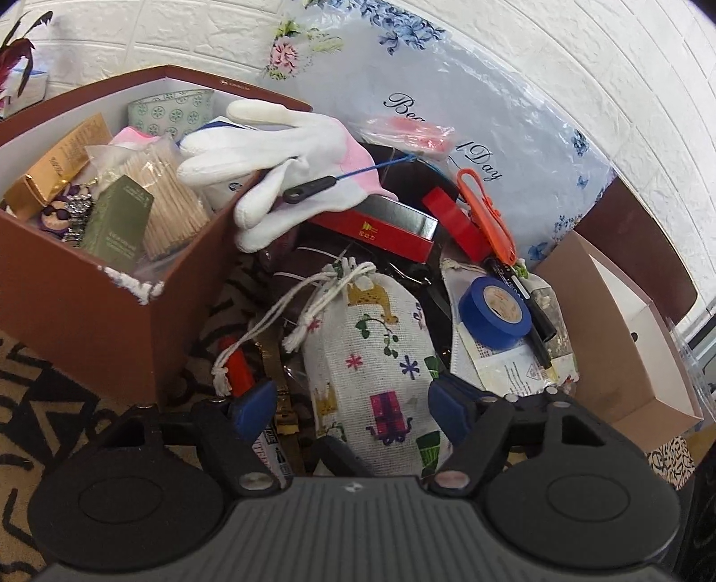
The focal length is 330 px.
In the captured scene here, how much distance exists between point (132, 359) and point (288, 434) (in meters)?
0.106

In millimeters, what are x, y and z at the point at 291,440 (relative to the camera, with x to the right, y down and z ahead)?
(-37, 82, 184)

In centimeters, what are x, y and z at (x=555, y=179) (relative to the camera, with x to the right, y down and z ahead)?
(27.3, -16.7, 36.6)

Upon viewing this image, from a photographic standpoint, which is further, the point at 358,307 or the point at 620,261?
the point at 620,261

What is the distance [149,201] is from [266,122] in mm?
94

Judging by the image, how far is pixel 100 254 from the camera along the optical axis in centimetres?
10.2

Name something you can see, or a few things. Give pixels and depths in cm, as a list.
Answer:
- brown box (103, 305): 9.0 cm
- white drawstring pouch (376, 358): 15.3 cm
- open cardboard box (627, 340): 25.2 cm
- red tin (385, 228): 24.2 cm
- orange clip (488, 215): 24.4 cm
- blue tape roll (495, 314): 22.0 cm

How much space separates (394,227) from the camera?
24.2cm

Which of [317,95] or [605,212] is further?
[605,212]

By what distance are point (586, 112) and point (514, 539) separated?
51.1cm

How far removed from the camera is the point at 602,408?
25.6 centimetres

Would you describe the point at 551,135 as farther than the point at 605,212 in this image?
No

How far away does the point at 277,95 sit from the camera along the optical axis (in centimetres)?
28.1

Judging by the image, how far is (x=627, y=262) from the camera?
1.430 ft

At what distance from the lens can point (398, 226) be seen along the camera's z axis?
243 mm

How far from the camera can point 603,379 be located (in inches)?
10.57

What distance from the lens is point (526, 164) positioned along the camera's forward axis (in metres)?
0.361

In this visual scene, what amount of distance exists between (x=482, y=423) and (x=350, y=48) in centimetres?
37.7
